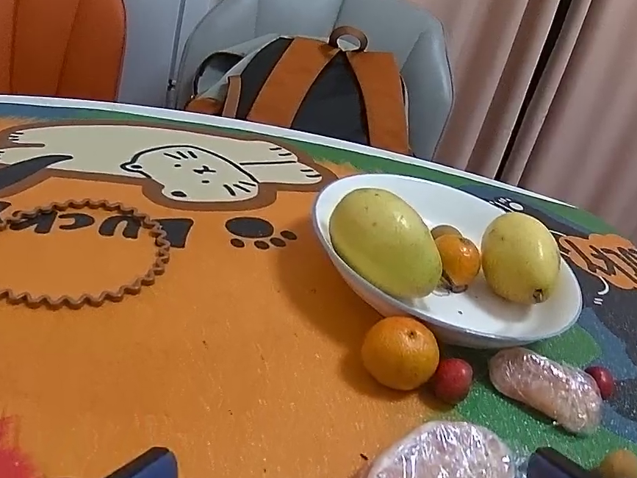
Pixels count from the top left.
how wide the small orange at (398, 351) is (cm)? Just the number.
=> 4.3
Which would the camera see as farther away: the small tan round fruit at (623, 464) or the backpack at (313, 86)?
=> backpack
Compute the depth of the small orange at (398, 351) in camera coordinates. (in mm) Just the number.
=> 295
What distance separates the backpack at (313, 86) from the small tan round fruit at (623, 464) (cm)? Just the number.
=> 72.5
